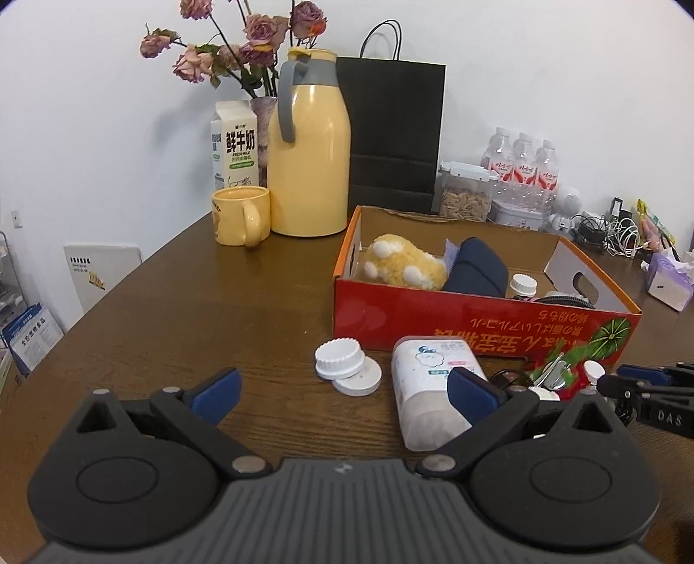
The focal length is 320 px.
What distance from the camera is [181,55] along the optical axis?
1.304 feet

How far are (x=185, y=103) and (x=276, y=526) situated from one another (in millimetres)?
880

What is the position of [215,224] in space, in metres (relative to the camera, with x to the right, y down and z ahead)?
(-0.207, -0.105, 0.481)

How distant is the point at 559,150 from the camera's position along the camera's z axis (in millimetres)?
621

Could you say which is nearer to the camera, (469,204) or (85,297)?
(469,204)

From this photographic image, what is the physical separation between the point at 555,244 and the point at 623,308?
19.4 cm

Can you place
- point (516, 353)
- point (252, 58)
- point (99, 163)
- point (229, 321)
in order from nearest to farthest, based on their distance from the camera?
1. point (516, 353)
2. point (229, 321)
3. point (252, 58)
4. point (99, 163)

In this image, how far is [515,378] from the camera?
252 millimetres

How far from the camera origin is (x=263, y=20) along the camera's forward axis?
1.244 feet

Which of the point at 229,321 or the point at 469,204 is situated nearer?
the point at 229,321

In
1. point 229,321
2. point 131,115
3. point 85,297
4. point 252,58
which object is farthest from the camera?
point 85,297

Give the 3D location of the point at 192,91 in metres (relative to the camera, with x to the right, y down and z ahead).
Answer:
(-0.380, -0.493, 0.630)

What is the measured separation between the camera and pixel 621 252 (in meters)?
0.62

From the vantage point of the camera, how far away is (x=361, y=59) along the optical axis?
0.50 m

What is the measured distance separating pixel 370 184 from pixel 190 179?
482 millimetres

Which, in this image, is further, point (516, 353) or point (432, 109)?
point (432, 109)

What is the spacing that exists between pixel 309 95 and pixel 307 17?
6.43 inches

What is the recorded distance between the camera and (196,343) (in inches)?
11.27

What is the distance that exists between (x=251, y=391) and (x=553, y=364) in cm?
25.1

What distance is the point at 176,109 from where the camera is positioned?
653 millimetres

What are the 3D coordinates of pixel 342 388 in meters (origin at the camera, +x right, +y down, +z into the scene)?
(-0.002, 0.076, 0.243)

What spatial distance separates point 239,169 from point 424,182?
0.36 meters

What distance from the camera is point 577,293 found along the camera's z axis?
14.40 inches
